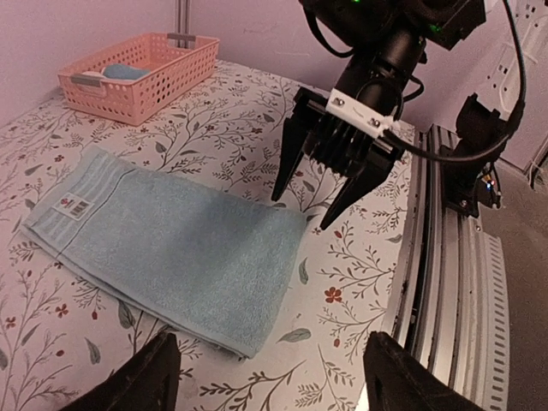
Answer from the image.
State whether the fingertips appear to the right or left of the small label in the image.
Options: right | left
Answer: right
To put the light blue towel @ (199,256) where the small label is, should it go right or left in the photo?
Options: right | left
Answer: left
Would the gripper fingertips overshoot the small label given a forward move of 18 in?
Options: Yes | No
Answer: Yes
